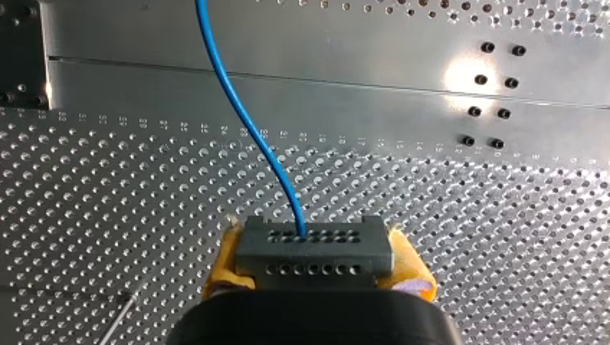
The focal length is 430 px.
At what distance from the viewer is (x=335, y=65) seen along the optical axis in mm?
416

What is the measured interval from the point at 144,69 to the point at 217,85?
71 millimetres

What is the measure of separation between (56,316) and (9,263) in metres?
0.08

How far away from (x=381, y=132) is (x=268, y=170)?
12.2cm

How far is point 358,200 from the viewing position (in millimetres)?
460

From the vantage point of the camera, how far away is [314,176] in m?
0.45

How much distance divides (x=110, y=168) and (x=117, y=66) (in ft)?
0.34

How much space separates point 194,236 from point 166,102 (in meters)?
0.14

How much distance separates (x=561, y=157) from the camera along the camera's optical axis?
17.60 inches

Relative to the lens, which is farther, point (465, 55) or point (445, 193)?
point (445, 193)

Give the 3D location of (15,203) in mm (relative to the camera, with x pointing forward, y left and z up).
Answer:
(458, 307, -20)

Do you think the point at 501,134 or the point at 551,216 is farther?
the point at 551,216

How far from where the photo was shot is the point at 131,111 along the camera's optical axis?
16.89 inches

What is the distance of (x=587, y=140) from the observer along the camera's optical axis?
441 millimetres

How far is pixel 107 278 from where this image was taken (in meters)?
0.49

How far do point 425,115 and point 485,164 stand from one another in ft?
0.28

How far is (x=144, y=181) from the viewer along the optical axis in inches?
17.81

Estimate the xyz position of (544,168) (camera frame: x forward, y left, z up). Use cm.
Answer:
(45.1, -24.6, 1.6)

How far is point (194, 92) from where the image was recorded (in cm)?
42.4

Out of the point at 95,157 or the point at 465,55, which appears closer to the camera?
the point at 465,55

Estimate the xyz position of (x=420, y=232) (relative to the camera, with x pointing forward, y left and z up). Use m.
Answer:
(0.472, -0.124, -0.052)
